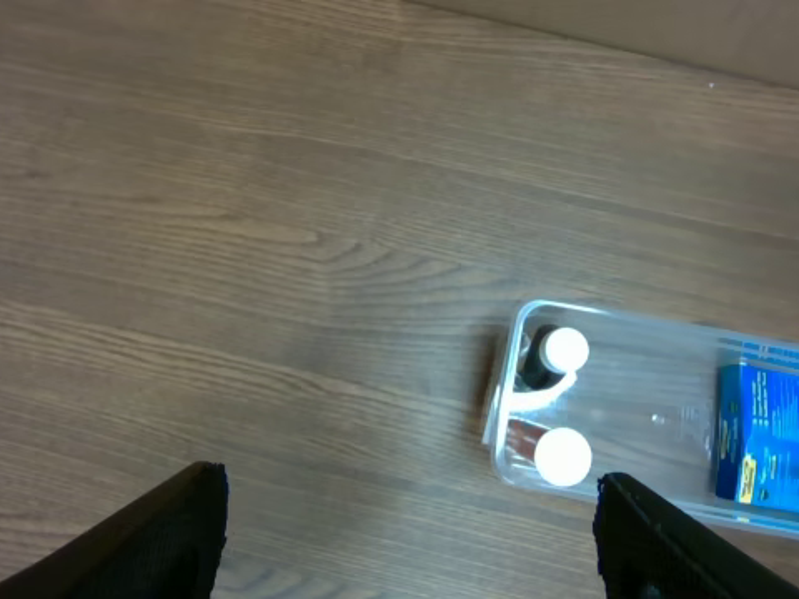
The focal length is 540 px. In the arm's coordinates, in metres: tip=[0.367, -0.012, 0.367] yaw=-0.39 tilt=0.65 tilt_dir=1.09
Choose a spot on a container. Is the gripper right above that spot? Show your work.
Container: at (635, 400)
Where the gripper would land: (378, 423)
Error right in the picture ≈ 0.226 m
Error up in the picture ≈ 0.021 m
Picture right, in the arm's axes = (cos(yaw), sin(yaw)) = (cos(-0.39), sin(-0.39)) = (0.925, -0.380)
Picture up, in the arm's axes = (-sin(yaw), cos(yaw)) = (0.380, 0.925)
Move = error right × picture right + error up × picture up = 0.226 × (0.925, -0.380) + 0.021 × (0.380, 0.925) = (0.217, -0.066) m
Target = tip + move = (0.367, -0.012) + (0.217, -0.066) = (0.584, -0.078) m
Distance to move = √(0.217² + (-0.066)²) = 0.227 m
Lined up (within 0.02 m)? 0.227 ≥ 0.02, so no
